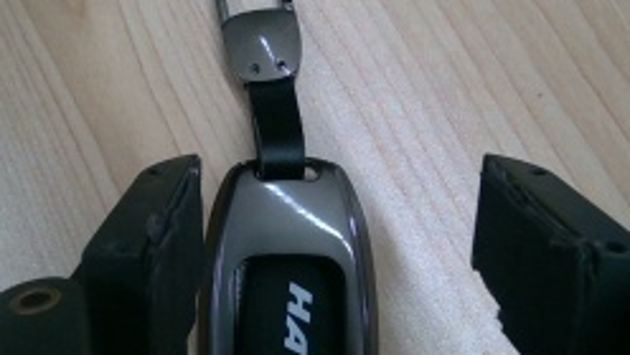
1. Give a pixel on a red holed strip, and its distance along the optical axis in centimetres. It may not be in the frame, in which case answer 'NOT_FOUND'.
NOT_FOUND
2. How far is the point at <616, 72> from me, looking through this camera? (Unit: centimetres) Roughly is fine. Number only.
16
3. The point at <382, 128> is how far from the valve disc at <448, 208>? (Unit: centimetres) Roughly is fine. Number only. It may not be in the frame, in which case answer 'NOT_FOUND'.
NOT_FOUND
4. Do you have the gunmetal HAVAL key fob in sight?
yes
